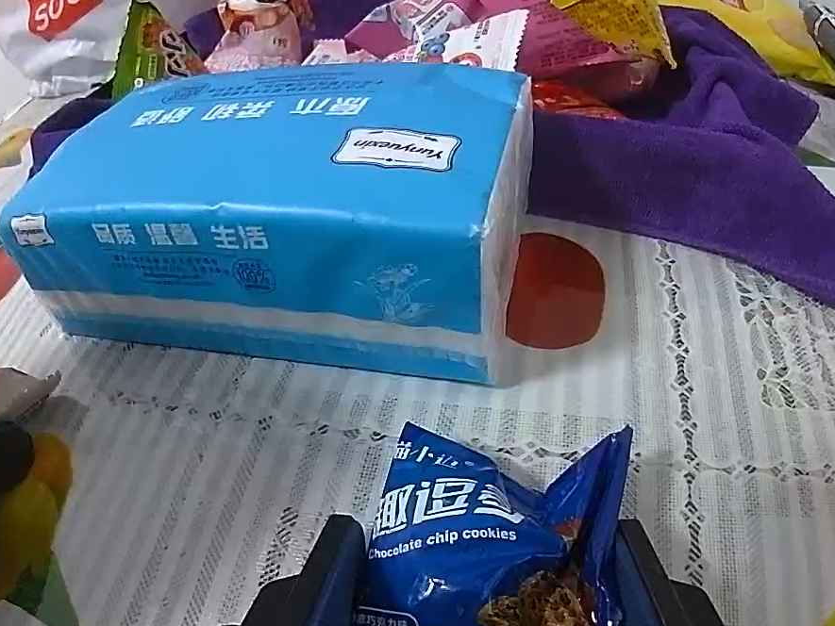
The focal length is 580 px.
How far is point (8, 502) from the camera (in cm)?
12.4
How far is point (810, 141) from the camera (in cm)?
24.8
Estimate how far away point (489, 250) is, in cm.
11.4
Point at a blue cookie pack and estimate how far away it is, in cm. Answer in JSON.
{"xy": [493, 555], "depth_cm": 9.9}
